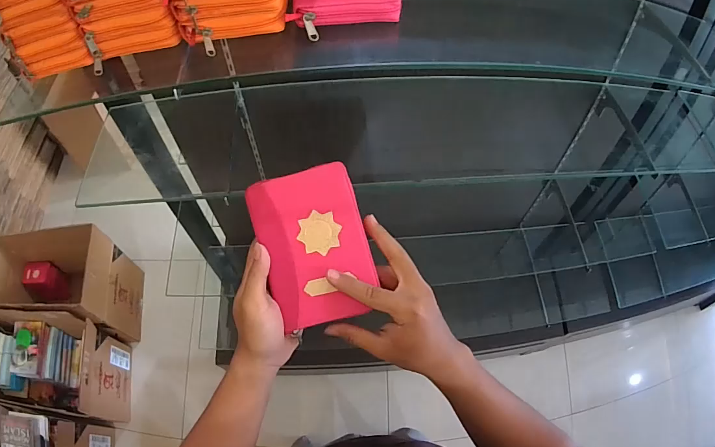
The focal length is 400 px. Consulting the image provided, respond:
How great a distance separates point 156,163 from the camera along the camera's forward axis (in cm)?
73.3

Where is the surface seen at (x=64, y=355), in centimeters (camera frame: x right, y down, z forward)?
(-114.1, 56.2, 122.9)

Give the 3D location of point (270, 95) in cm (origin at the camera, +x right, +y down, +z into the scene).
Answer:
(-14.6, -22.2, 65.9)

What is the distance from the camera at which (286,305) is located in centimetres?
38.2

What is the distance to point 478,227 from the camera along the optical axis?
115.0 centimetres

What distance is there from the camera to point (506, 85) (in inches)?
27.05

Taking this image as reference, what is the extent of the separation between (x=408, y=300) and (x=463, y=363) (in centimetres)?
9.7

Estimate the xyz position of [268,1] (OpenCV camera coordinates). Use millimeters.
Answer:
(-76, -207, 325)

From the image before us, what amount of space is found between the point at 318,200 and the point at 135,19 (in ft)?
0.86

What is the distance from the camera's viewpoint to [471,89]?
2.294 ft

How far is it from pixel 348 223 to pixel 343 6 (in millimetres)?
212

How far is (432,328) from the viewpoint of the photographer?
37.5 centimetres

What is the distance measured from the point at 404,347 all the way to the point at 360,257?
9.9 centimetres

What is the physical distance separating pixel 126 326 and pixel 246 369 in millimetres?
1347

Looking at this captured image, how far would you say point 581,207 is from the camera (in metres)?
1.12

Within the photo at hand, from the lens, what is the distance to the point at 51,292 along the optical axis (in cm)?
146.5

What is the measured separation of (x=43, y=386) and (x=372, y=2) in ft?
6.04

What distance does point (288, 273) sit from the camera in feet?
1.26
